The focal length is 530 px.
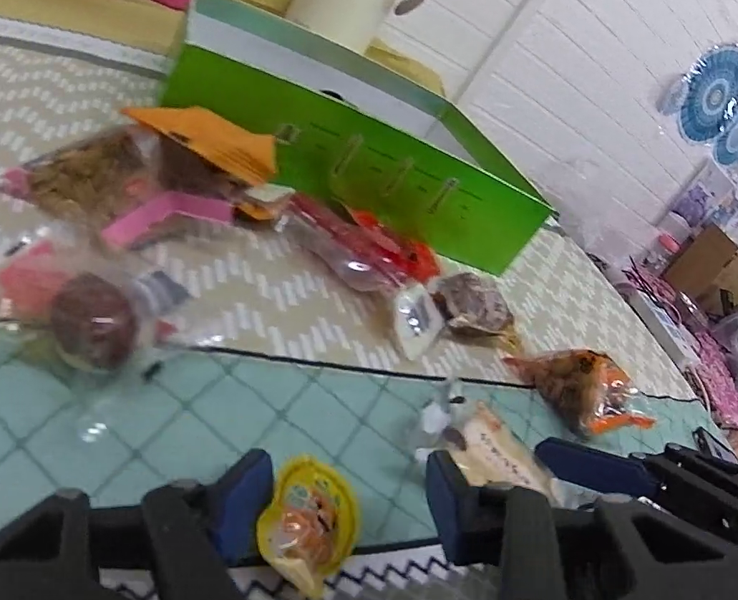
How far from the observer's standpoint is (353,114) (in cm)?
28.1

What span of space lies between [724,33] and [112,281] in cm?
142.5

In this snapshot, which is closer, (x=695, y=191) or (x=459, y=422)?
(x=459, y=422)

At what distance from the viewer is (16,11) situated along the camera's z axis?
33.7 centimetres

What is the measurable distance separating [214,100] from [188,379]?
0.504 ft

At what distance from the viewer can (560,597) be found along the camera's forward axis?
0.197 ft

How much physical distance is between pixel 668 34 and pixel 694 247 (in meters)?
0.747

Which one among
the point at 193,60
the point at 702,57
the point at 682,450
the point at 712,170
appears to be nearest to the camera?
the point at 682,450

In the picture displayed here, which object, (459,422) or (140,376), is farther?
(459,422)

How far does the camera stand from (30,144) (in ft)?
0.718

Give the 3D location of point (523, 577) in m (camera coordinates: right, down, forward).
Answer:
(0.022, 0.039, 0.066)

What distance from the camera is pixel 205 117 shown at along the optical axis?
21.1cm

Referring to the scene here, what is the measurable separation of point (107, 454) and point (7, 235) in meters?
0.102

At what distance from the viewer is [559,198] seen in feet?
3.910

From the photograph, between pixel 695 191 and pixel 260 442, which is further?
pixel 695 191

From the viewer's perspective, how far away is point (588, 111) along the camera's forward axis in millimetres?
1041

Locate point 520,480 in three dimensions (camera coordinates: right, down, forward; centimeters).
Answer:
(6.3, 7.5, 20.6)

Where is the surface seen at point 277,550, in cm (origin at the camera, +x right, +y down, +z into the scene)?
(-2.4, 6.4, 12.5)

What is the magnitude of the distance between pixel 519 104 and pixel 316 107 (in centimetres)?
82.5

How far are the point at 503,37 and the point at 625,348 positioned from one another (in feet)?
2.148

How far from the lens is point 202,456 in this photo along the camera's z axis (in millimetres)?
154

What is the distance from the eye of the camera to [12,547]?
0.066m

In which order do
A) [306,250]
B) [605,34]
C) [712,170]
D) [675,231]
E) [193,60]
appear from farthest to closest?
[675,231] → [712,170] → [605,34] → [306,250] → [193,60]
